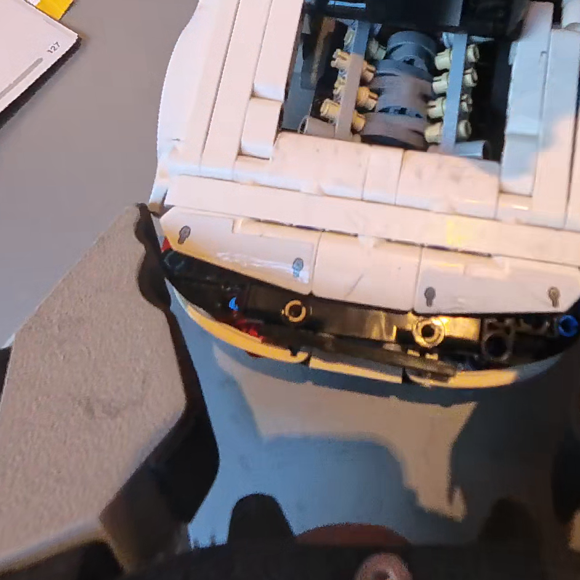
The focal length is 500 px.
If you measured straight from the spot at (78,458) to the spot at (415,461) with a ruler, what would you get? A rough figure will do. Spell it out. ten centimetres
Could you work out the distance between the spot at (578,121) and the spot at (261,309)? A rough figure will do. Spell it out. nine centimetres
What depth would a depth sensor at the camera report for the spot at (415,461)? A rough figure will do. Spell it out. fifteen centimetres
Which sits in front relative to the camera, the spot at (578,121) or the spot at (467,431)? the spot at (578,121)
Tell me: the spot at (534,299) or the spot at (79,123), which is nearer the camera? the spot at (534,299)
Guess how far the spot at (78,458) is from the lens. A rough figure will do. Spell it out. eight centimetres
